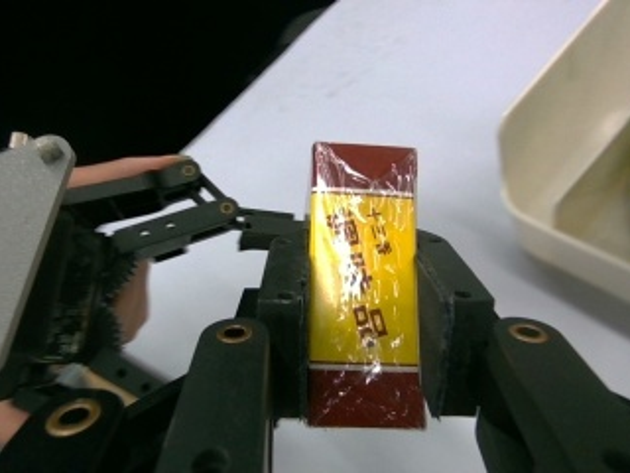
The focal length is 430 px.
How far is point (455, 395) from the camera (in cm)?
7.9
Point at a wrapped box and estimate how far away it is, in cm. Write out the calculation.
Pixel: (365, 274)
Edges: (359, 147), (367, 427)
Apparent size = sqrt((367 - 359)^2 + (427 - 147)^2) = 280 px
Actual size ≈ 6.5 cm
Distance from the camera = focal length * actual size / apparent size = 430 * 6.5 / 280 = 10.0 cm
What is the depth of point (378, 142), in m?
0.37
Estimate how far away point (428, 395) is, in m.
0.09
